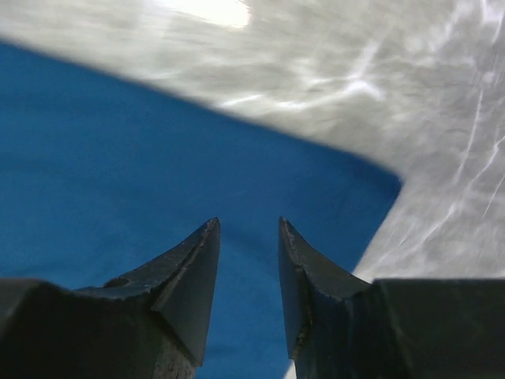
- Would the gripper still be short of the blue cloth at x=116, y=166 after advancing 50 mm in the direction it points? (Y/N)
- Y
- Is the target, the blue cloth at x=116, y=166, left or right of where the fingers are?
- left
